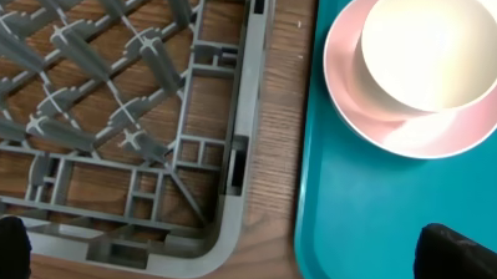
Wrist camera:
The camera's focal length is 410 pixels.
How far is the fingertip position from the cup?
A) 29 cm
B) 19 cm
B
